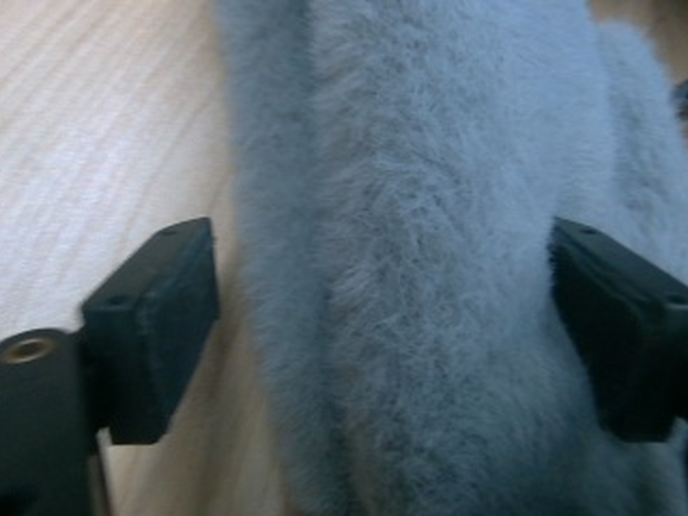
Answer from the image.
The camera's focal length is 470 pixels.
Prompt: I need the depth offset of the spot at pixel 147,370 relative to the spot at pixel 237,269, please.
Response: About -35 mm

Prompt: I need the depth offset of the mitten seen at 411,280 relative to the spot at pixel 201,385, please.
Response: About -21 mm

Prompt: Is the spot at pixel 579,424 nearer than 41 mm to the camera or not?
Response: No

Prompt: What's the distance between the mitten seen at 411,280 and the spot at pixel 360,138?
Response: About 27 mm

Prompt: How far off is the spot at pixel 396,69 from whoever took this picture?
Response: About 86 mm

